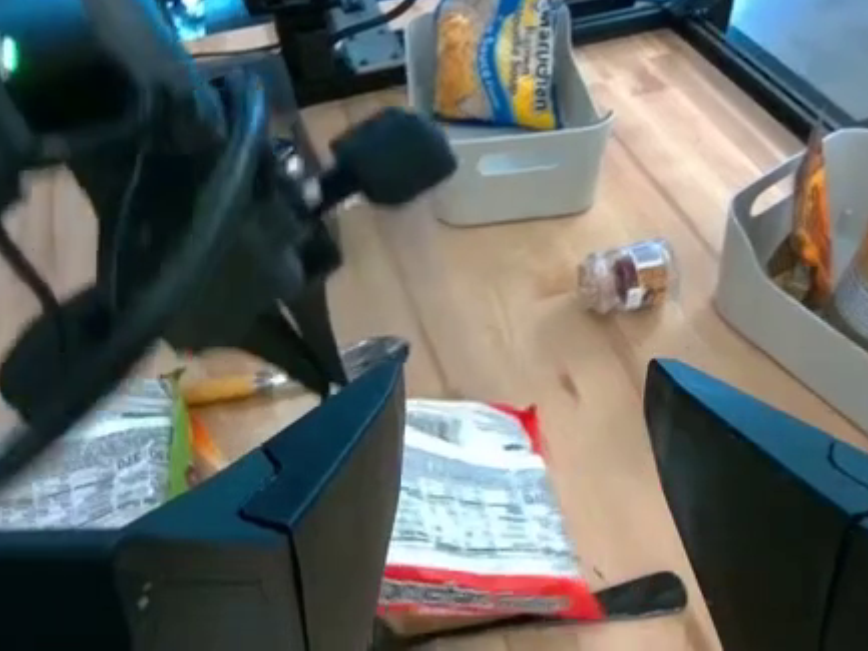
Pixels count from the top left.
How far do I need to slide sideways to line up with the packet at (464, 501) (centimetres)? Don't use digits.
Two centimetres left
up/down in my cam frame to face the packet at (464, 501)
Down
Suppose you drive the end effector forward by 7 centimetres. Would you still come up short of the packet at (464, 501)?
Yes
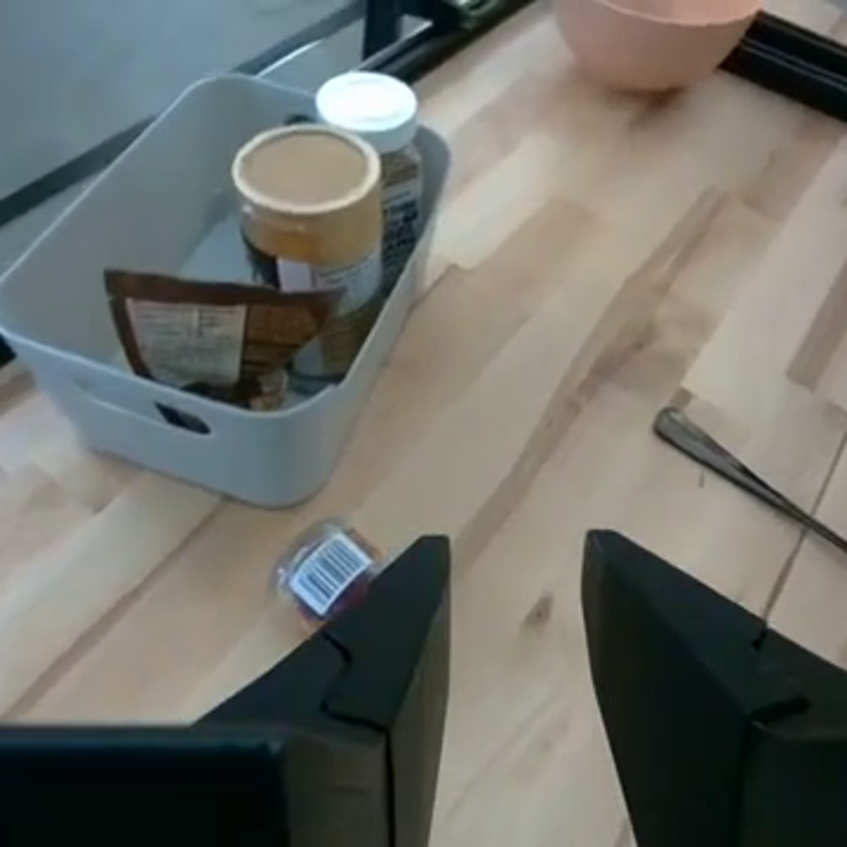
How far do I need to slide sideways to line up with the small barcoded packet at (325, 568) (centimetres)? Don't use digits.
Six centimetres left
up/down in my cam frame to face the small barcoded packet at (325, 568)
Down
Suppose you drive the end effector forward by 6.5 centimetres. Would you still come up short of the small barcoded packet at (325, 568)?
Yes
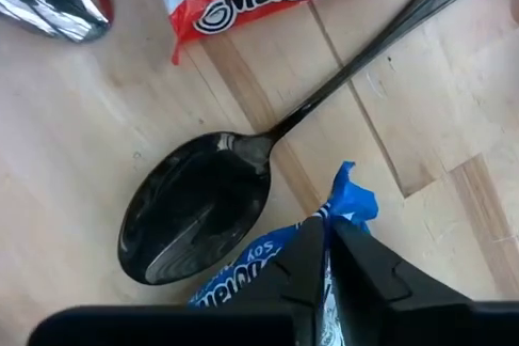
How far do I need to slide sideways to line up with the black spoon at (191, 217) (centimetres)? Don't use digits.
Five centimetres left
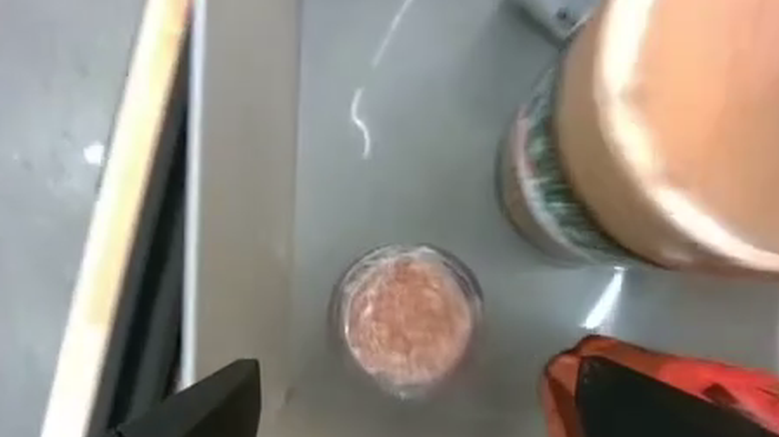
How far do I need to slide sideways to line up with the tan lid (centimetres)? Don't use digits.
Four centimetres right
